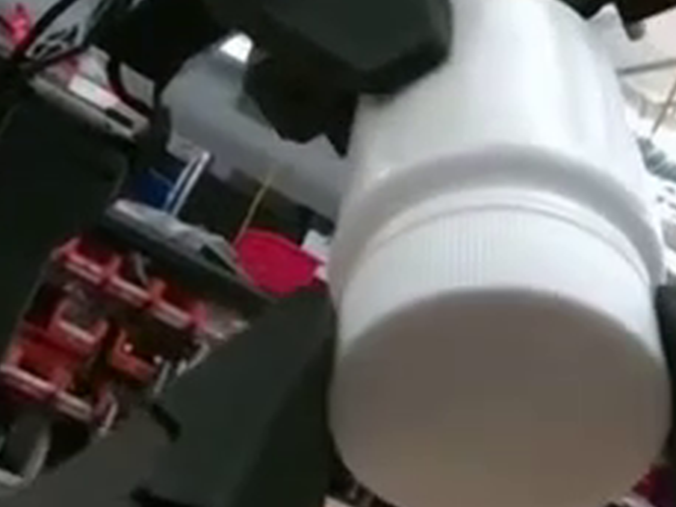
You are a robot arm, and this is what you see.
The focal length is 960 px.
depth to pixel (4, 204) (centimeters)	50
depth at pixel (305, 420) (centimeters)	9
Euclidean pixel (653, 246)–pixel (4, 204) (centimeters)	45
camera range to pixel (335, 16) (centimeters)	14
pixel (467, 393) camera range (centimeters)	10
